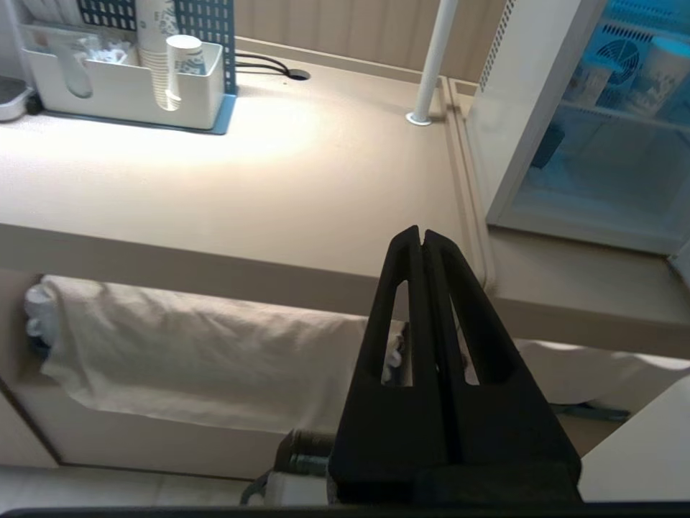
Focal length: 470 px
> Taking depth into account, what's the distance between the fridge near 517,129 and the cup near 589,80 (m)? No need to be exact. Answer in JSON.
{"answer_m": 0.14}
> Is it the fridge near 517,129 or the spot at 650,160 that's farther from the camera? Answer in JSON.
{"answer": "spot at 650,160"}
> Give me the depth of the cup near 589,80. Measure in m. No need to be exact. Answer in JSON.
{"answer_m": 0.66}
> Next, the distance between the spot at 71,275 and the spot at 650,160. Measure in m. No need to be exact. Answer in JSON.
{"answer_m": 1.00}
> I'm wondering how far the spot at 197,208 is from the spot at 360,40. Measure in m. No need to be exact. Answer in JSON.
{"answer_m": 0.65}
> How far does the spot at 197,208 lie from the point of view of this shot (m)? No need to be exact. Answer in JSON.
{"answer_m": 0.71}
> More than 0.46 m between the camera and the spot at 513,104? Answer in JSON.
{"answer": true}
